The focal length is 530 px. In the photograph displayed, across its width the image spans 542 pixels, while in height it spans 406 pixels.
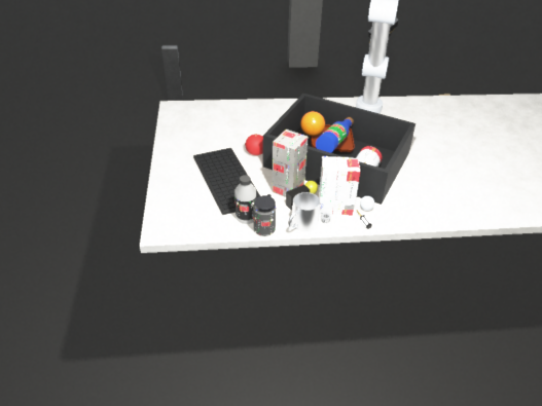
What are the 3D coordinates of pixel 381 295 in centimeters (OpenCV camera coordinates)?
(51.4, 43.2, 242.6)

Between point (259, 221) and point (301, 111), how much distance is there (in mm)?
569

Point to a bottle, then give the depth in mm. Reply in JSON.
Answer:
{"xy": [245, 200], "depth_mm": 1430}

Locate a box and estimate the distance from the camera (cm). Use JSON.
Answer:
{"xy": [288, 161], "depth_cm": 148.8}

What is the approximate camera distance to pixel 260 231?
1.43 meters

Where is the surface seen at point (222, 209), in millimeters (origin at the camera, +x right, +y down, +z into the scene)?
(-138, 18, 1513)

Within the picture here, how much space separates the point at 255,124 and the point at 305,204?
1.658ft

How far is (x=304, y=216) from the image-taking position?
56.14 inches

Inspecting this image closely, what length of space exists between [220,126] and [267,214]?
586 mm

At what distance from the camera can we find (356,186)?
1.45 metres

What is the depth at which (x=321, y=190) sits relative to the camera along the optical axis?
1.46 meters

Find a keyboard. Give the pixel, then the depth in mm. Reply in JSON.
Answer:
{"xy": [222, 176], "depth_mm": 1625}

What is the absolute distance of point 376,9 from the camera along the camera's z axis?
5.383 feet

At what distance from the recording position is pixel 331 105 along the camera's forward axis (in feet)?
5.84

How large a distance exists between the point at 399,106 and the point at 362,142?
1.015ft

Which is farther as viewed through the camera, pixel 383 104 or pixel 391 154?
pixel 383 104

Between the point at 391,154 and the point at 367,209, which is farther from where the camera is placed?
the point at 391,154

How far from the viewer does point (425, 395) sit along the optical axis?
2.04m

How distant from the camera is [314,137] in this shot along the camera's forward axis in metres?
1.73
